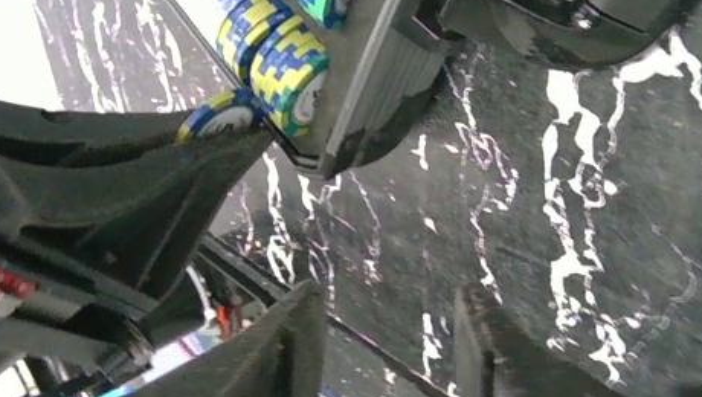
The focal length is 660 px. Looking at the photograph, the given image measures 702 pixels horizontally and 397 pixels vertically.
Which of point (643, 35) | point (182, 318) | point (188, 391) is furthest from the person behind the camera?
point (182, 318)

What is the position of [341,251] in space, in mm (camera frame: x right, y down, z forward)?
(-5, 29, 370)

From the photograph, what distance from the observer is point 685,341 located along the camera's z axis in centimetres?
21.4

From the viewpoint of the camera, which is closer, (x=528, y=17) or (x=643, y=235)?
(x=528, y=17)

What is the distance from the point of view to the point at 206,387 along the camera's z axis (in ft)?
0.284

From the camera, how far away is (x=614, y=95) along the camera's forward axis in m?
0.206

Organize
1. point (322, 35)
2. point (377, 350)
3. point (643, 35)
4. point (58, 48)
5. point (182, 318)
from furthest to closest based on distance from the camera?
1. point (58, 48)
2. point (182, 318)
3. point (377, 350)
4. point (322, 35)
5. point (643, 35)

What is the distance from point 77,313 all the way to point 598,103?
0.605ft

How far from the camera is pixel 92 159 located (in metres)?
0.213

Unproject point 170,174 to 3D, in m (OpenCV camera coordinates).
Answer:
(-0.058, -0.007, 0.221)

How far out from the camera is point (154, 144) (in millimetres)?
231

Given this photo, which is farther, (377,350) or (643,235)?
(377,350)

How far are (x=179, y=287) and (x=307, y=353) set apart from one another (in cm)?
39.9

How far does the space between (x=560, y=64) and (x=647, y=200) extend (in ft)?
0.183

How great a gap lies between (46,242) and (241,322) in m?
0.330

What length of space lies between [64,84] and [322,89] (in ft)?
1.604

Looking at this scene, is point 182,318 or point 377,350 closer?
point 377,350

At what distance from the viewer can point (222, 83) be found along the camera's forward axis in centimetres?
40.8

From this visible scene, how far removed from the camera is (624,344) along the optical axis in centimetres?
23.5

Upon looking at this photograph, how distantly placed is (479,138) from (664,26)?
0.093 metres

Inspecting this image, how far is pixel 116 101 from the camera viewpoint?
0.558m

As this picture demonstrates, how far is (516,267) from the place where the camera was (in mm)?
267

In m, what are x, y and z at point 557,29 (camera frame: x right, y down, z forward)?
(0.058, -0.047, 0.181)
